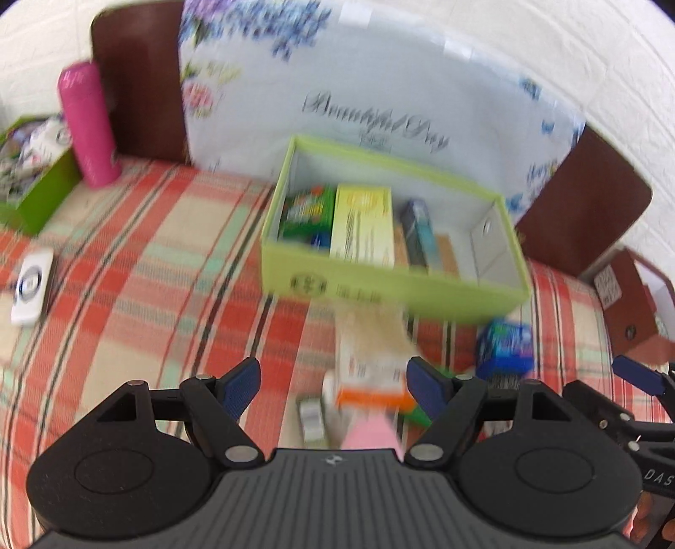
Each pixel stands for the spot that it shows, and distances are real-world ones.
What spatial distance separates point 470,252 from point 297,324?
26.6 cm

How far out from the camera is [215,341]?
11.39 inches

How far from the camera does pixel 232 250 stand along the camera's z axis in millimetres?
342

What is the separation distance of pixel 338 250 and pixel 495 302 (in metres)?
0.173

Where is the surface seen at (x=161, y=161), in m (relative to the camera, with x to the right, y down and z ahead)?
(-0.263, -0.191, 0.402)

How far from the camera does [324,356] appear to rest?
0.304m

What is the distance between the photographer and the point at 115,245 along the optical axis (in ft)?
1.025

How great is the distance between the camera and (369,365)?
0.819 ft

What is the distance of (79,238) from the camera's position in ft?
0.999

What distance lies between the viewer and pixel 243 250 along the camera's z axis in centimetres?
34.5

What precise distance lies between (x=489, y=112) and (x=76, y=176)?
0.571 meters

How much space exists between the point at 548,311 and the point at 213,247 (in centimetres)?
47.4

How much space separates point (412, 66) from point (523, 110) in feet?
0.447

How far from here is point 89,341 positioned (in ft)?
0.827

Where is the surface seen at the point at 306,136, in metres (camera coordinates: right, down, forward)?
(-0.032, -0.181, 0.348)

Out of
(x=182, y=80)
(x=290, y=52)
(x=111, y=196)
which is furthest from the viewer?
(x=111, y=196)

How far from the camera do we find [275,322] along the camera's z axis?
312 millimetres

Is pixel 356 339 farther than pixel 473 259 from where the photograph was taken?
No

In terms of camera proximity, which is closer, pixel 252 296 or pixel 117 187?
pixel 252 296

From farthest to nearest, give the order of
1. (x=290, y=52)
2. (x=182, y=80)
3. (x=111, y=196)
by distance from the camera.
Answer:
(x=111, y=196) > (x=182, y=80) > (x=290, y=52)

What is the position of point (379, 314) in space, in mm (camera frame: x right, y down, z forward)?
(43, 27, 292)

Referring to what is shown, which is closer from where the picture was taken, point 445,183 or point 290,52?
point 290,52

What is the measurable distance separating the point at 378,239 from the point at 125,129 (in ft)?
1.334
